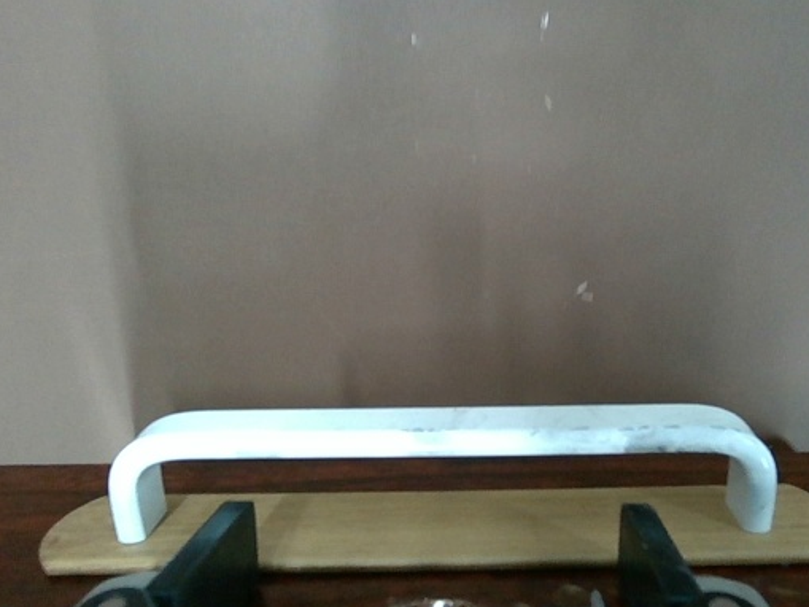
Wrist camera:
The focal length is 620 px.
Distance from the fingertips to the handle near 553,429: 43 mm.
